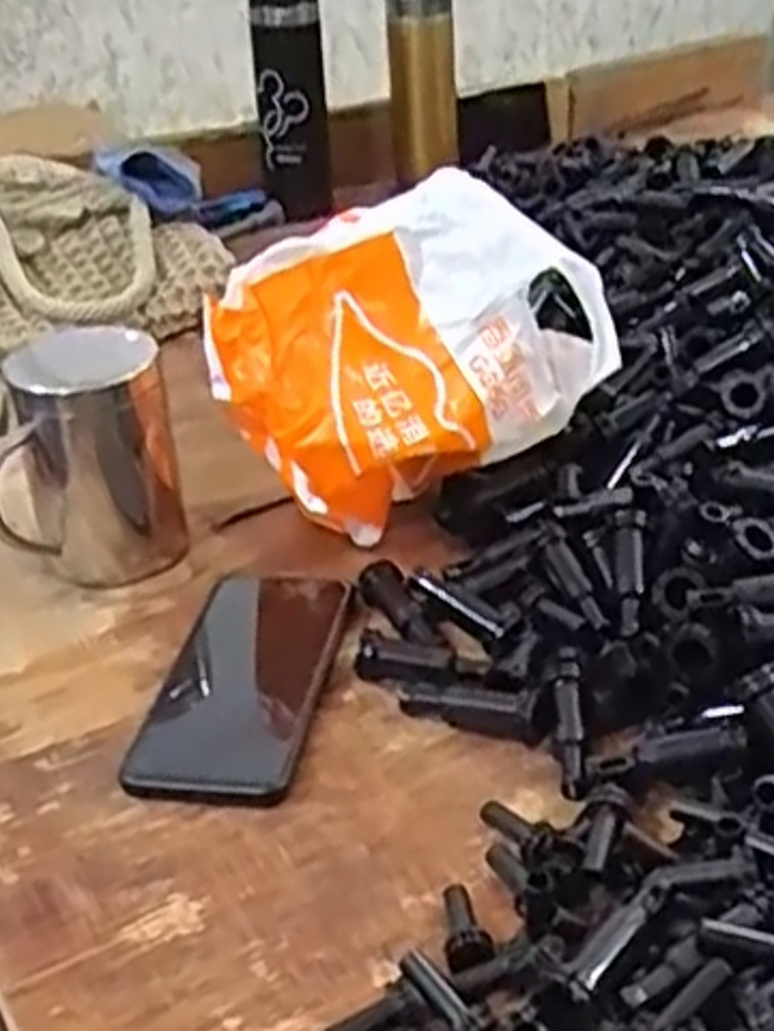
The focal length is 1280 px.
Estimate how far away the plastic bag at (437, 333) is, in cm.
69.4
